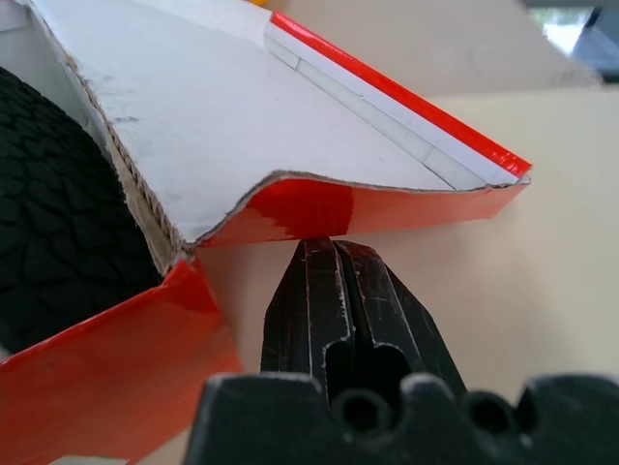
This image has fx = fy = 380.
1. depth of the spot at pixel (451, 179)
153 mm
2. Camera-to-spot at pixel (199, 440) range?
49 mm
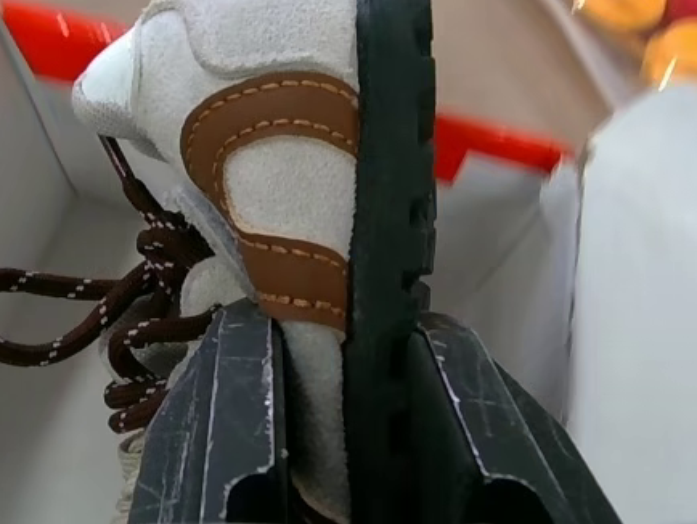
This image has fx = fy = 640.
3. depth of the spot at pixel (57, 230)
220 mm
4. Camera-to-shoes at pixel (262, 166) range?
85 mm
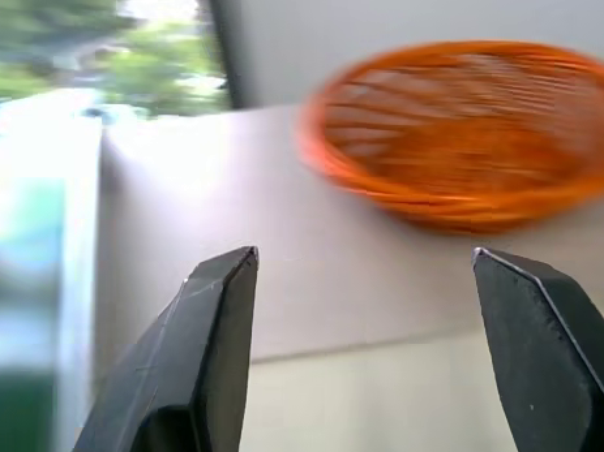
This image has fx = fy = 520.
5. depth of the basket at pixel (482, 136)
415 mm
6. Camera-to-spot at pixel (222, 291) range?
76 mm
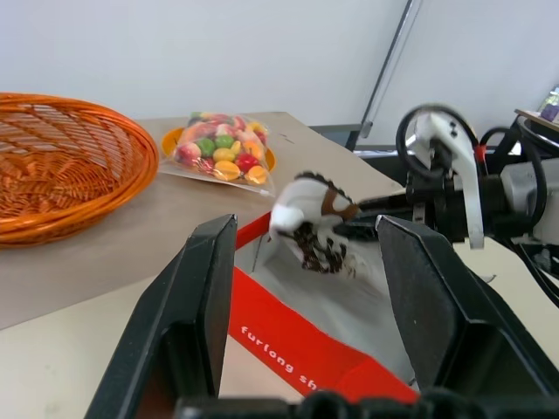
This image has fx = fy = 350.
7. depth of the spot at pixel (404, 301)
83 mm
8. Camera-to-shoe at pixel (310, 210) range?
296 mm
